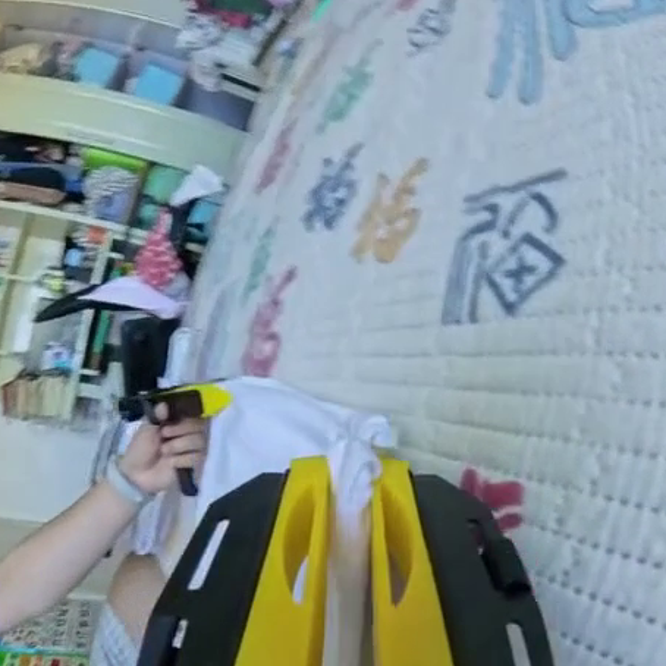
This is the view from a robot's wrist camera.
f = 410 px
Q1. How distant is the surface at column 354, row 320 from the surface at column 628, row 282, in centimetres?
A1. 15.1

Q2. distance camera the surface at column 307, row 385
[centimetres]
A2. 26.7

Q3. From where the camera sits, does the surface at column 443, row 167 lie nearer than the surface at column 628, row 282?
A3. nope

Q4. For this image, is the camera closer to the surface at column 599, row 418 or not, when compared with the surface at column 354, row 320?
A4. yep

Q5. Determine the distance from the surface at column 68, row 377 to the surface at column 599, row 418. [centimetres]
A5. 274.0

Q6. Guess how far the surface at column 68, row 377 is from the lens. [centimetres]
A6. 224.9

